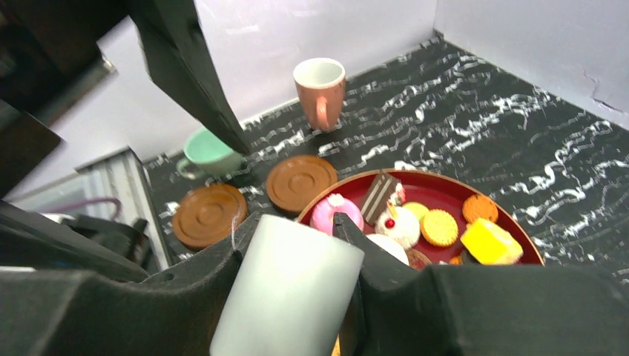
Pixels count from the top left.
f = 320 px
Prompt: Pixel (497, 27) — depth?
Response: about 65.2cm

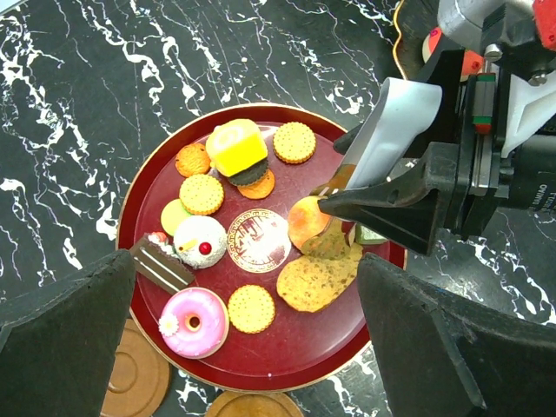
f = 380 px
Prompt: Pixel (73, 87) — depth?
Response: about 45.9cm

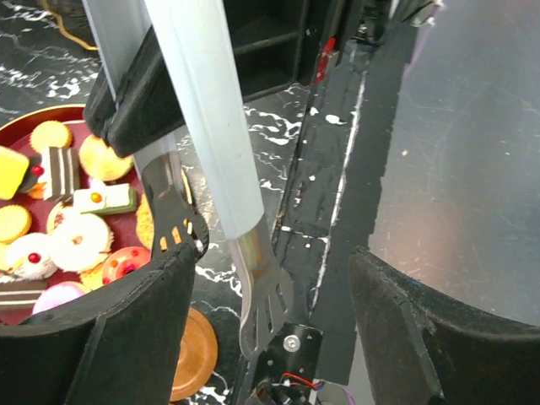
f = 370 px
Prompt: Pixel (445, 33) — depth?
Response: about 54.1cm

